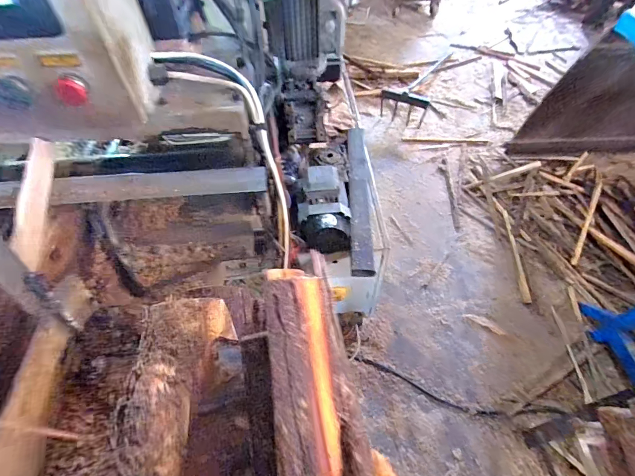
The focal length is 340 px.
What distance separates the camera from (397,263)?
5.339 feet

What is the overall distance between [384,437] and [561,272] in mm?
1139

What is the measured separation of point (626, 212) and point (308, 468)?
2.22m

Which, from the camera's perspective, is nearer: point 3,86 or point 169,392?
point 169,392

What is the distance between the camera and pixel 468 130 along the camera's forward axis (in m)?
2.54

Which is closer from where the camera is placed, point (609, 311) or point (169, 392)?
point (169, 392)

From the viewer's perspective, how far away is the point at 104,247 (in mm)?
624

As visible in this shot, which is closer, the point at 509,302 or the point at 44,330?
the point at 44,330

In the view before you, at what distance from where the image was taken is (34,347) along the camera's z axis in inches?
15.85

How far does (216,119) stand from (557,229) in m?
1.89

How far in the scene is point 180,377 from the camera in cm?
37.6

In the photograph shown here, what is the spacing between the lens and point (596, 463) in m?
0.72

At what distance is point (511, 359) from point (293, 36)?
1386mm

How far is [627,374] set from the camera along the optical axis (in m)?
1.26

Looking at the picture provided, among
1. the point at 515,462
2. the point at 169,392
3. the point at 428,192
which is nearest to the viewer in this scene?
the point at 169,392

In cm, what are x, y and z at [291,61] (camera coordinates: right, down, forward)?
(-7.0, -47.8, 93.2)

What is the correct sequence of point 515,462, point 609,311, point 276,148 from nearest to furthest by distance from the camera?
point 276,148 → point 515,462 → point 609,311

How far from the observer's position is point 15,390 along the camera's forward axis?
0.37 metres

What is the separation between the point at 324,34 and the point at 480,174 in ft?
5.20

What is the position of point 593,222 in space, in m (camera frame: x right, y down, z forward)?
(1.408, -0.078, 1.752)

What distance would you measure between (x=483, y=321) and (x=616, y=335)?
45.8cm

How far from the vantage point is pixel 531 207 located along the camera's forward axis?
1.85 metres

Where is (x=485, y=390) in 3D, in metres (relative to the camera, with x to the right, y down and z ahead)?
(0.624, 0.566, 1.277)
